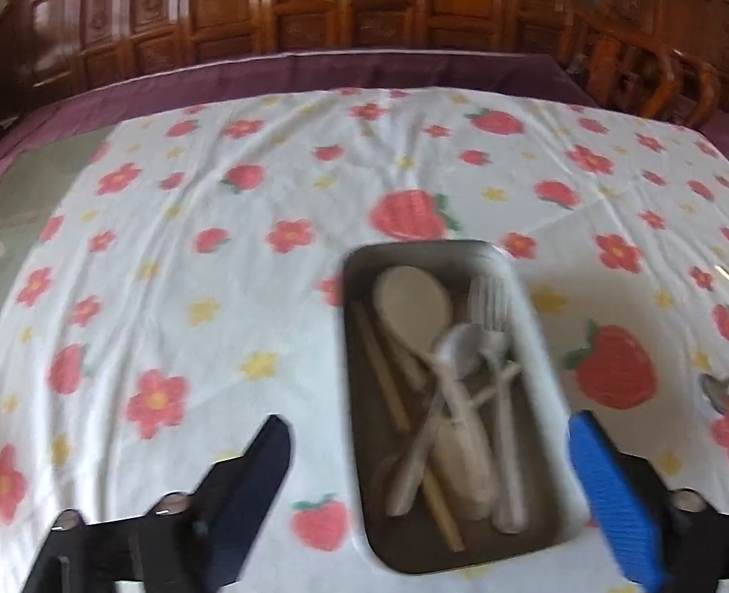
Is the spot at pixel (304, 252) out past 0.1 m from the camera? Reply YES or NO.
YES

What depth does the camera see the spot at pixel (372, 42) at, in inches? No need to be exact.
41 in

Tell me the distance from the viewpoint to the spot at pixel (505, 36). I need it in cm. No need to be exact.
100 cm

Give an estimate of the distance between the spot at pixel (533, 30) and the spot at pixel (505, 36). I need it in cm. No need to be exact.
9 cm

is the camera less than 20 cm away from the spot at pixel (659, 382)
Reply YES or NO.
NO

